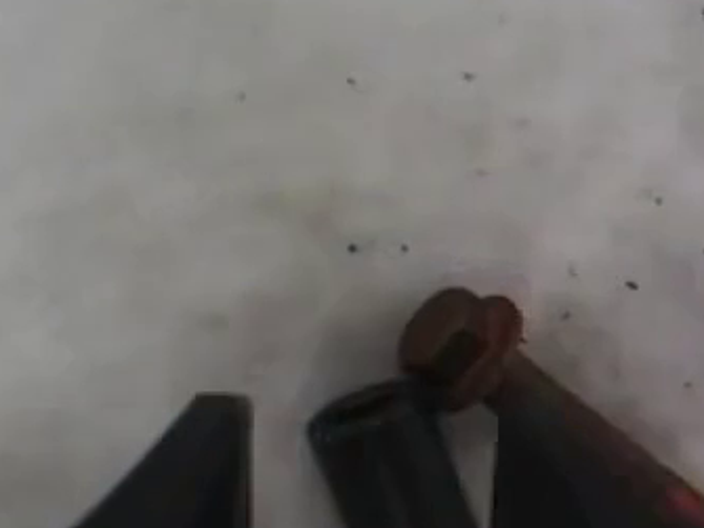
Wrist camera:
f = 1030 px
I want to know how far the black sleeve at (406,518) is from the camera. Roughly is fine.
14 centimeters.
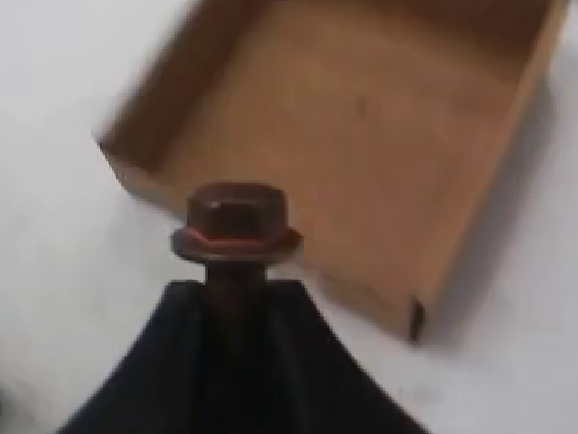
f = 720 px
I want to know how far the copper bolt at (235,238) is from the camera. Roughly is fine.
11 centimeters.
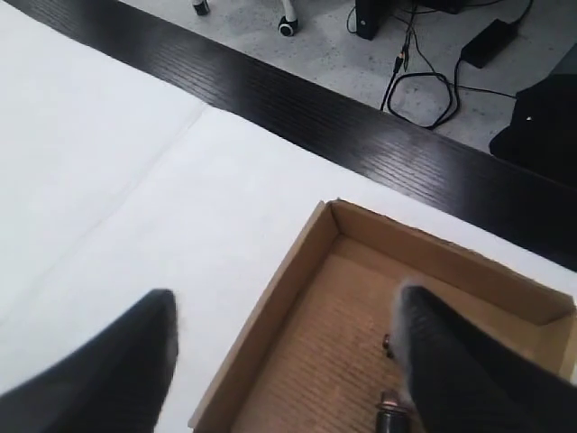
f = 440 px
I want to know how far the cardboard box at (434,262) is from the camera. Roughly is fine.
28 centimeters.
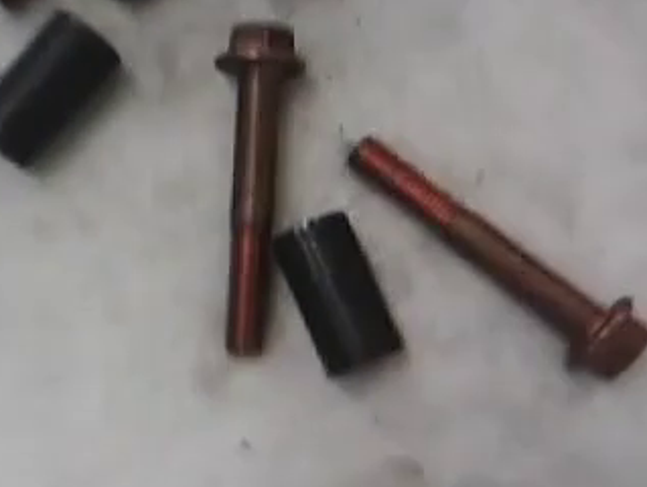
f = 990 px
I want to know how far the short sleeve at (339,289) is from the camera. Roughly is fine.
21 centimeters.
